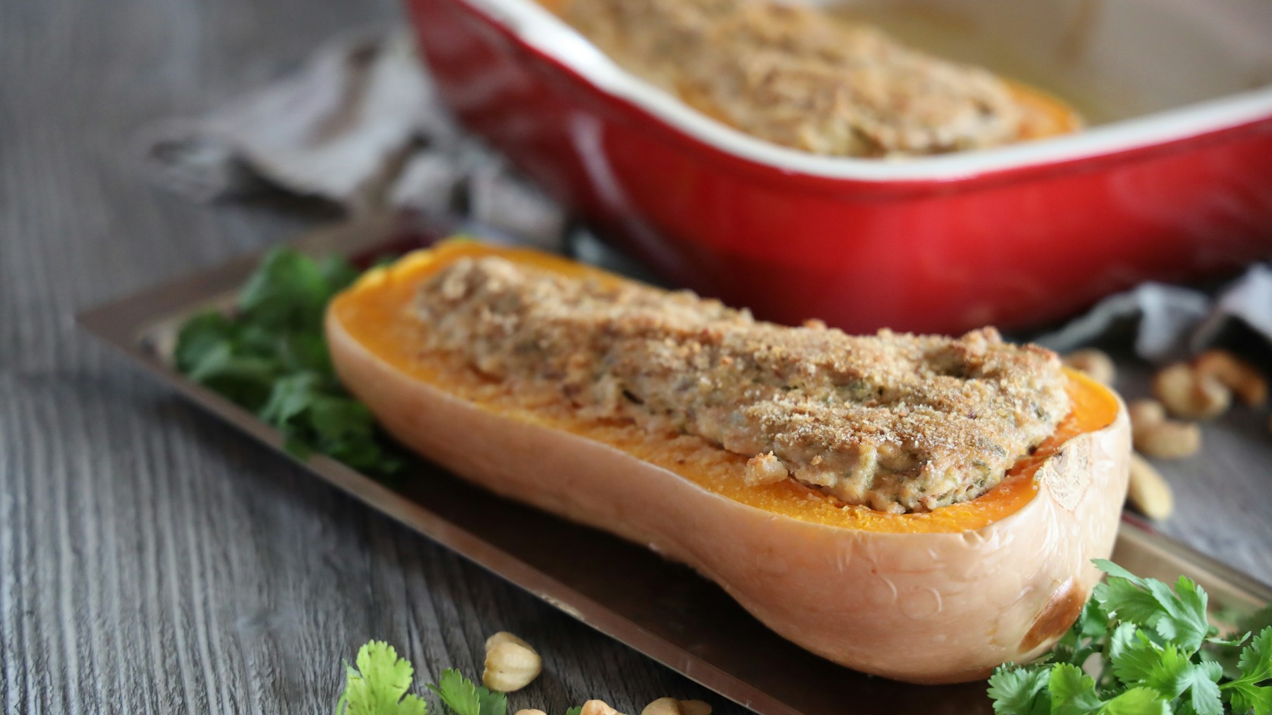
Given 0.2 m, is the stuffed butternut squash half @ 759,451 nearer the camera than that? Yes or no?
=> No
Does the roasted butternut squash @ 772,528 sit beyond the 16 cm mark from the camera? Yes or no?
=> Yes
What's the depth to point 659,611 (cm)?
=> 42.0 cm
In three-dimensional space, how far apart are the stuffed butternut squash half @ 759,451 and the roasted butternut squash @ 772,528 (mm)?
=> 20 mm
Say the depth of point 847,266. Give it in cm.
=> 51.1 cm
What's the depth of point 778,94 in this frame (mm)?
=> 548 mm
